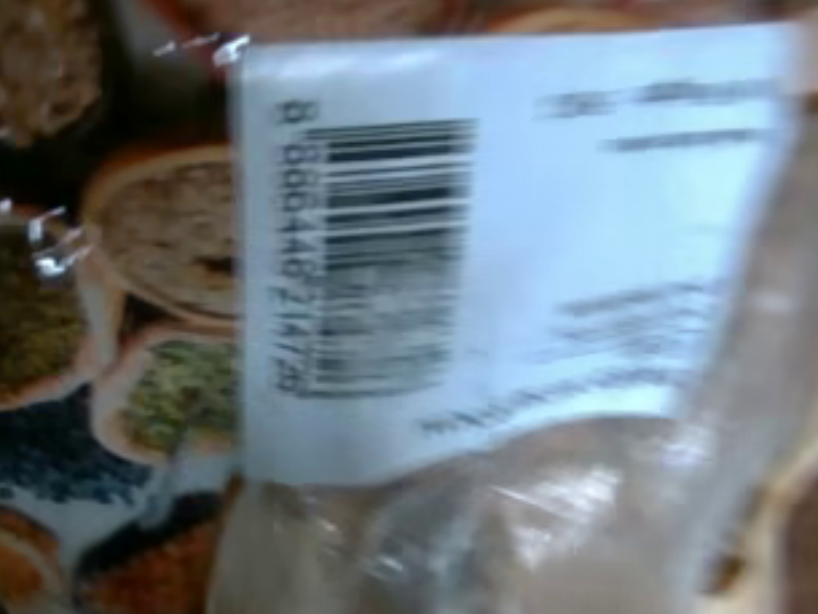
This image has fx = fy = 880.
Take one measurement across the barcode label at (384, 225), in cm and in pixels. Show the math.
Physical span ≈ 3.0 cm
Edge pixels: (381, 394), (387, 126)
Apparent span = √((387 − 381)² + (394 − 126)²) = 268 px
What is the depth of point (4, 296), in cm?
8.0
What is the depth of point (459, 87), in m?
0.088
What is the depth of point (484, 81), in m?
0.089
